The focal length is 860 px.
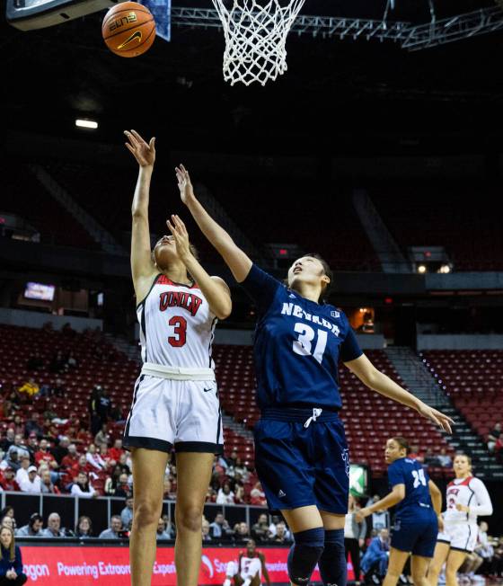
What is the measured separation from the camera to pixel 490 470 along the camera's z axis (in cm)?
2492

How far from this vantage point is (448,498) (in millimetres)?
11312

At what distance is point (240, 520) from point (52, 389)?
8.92m

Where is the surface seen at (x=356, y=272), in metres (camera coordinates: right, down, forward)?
(3.90, -0.75, 31.88)

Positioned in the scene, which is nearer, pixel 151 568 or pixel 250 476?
pixel 151 568

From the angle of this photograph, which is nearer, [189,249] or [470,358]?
[189,249]

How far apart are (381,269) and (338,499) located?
2835cm

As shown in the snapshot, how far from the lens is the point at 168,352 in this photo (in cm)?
528

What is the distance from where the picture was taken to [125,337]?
31.7 m

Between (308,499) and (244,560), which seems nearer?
(308,499)

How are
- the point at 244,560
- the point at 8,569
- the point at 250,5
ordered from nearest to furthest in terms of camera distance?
the point at 8,569 → the point at 244,560 → the point at 250,5

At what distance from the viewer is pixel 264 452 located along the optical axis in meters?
4.93

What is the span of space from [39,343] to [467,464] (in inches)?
749

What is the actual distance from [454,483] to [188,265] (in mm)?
7340

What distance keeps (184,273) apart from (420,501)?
18.3ft

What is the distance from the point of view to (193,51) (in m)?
25.3

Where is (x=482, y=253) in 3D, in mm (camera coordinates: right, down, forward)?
(8869, -1498, 32812)

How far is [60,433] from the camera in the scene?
67.1ft

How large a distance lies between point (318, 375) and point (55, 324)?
85.1 ft

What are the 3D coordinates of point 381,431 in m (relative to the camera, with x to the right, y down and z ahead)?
(4.17, 4.46, 27.50)

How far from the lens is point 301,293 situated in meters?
5.47

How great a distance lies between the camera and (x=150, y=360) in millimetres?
5293

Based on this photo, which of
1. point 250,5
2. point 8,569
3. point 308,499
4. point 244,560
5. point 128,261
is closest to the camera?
point 308,499
